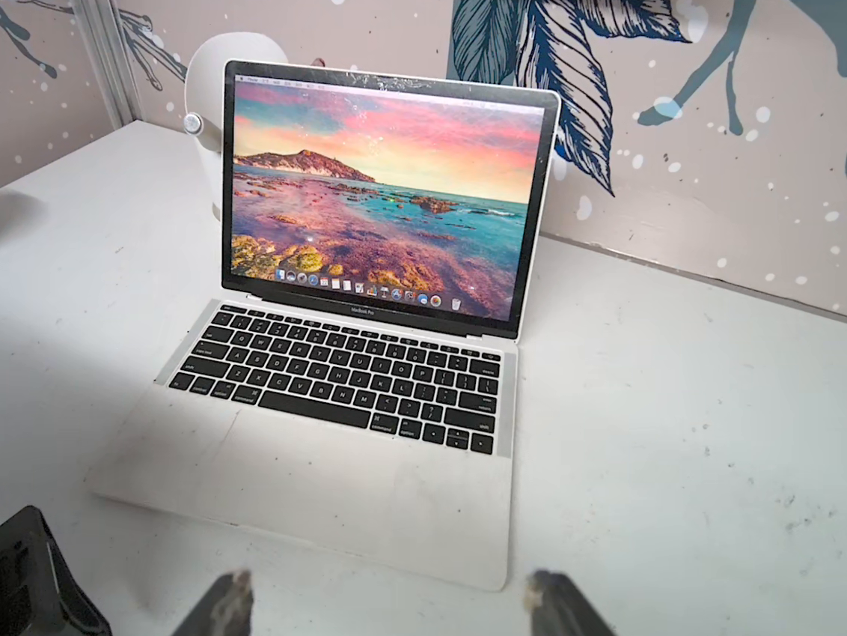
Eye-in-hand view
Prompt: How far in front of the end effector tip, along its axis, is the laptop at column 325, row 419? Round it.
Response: around 27 centimeters

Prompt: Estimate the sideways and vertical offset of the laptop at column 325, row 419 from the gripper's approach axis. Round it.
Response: left: 6 centimeters, down: 17 centimeters

